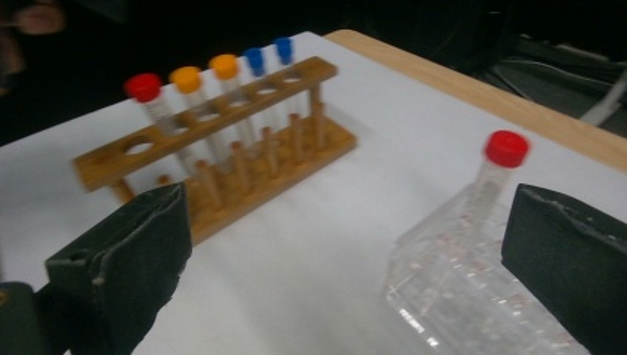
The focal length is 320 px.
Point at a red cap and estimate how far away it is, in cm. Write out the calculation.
Location: (507, 145)
Opposite edges: (498, 164), (514, 134)
Size in pixels = sqrt((514 - 498)**2 + (164 - 134)**2) = 34 px
Real size ~ 1.9 cm
Distance = focal length * real size / size in pixels = 320 * 1.9 / 34 = 17.9 cm
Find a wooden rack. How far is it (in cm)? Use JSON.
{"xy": [225, 195], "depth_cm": 30.1}
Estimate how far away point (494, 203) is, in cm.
19.7
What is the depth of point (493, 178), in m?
0.18
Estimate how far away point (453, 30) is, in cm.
138.7
